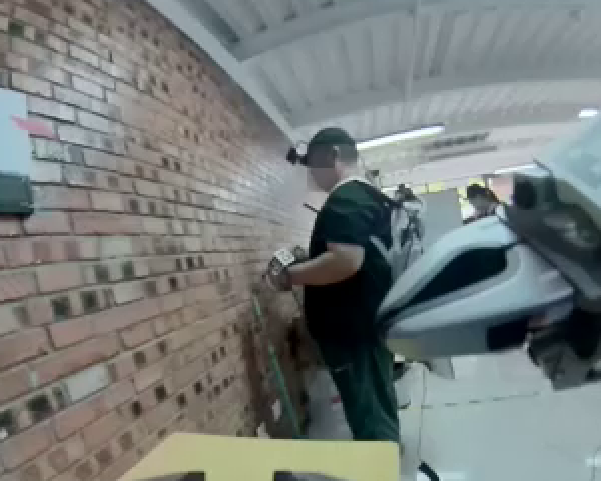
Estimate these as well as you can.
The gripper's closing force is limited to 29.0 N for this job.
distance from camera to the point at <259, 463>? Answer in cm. 52.2 centimeters.
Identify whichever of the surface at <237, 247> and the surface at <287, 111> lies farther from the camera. The surface at <287, 111>.
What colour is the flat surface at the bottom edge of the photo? Pale yellow
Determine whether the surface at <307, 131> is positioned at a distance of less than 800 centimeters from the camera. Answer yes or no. Yes.
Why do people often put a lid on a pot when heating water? A lid keeps heat in, so the water boils sooner.
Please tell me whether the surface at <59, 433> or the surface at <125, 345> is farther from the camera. The surface at <125, 345>.
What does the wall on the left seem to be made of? It seems to be made of bricks.
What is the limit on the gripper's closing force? 29.0 N
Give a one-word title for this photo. Workspace
